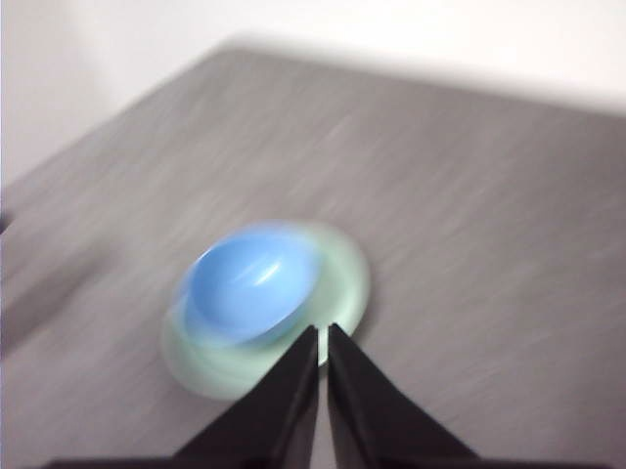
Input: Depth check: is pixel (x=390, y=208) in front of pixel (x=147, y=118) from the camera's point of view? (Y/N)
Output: Y.
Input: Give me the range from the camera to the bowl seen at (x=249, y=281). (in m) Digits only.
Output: 0.501
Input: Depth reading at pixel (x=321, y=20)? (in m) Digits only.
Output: 0.826
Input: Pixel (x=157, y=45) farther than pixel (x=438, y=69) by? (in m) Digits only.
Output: 0.298
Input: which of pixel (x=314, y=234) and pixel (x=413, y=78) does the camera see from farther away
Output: pixel (x=413, y=78)
